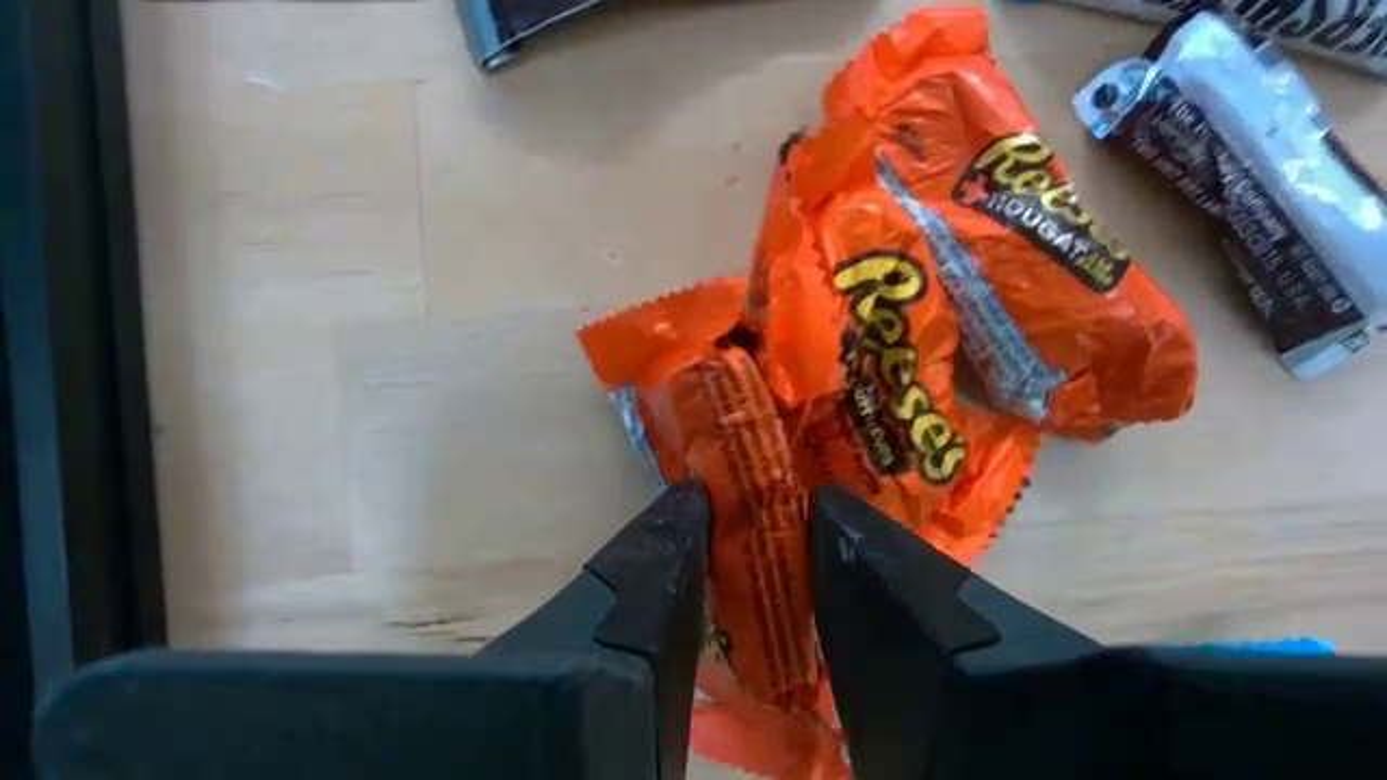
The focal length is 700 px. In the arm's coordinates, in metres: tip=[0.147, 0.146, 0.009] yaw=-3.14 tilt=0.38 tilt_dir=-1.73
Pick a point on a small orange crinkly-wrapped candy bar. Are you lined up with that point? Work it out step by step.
Small orange crinkly-wrapped candy bar: at (748, 488)
Where the gripper would land: (763, 517)
Gap right in the image ≈ -0.003 m
Gap up in the image ≈ 0.006 m
Image right, in the arm's axes = (cos(yaw), sin(yaw)) = (cos(-3.14), sin(-3.14)) = (-1.000, -0.002)
Image up, in the arm's axes = (-sin(yaw), cos(yaw)) = (0.002, -1.000)
Move = gap right × image right + gap up × image up = -0.003 × (-1.000, -0.002) + 0.006 × (0.002, -1.000) = (0.003, -0.006) m
Target = tip + move = (0.147, 0.146) + (0.003, -0.006) = (0.150, 0.140) m
Length of the move = √(0.003² + (-0.006)²) = 0.007 m
Lined up (within 0.02 m)? 0.007 < 0.02, so yes
